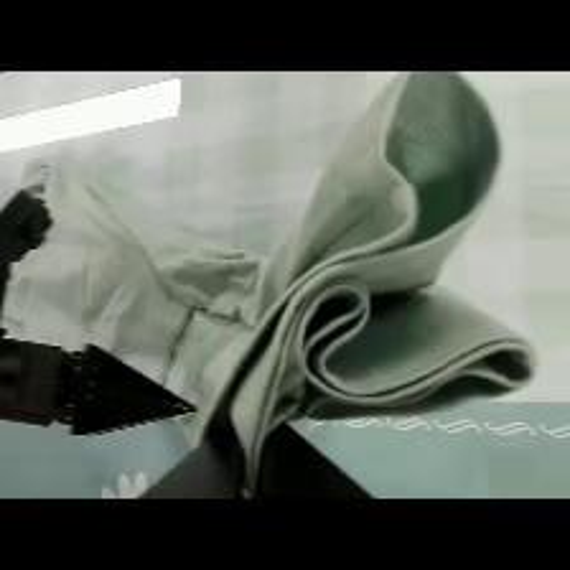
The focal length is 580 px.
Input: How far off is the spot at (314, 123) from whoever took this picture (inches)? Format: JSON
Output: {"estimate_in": 20.2}
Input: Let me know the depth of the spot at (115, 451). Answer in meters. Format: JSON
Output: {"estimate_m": 0.522}
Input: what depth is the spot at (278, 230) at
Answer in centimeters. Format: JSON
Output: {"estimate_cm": 50.5}
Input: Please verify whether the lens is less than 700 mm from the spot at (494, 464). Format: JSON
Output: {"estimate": true}
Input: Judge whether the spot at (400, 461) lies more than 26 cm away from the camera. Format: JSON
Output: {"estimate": true}
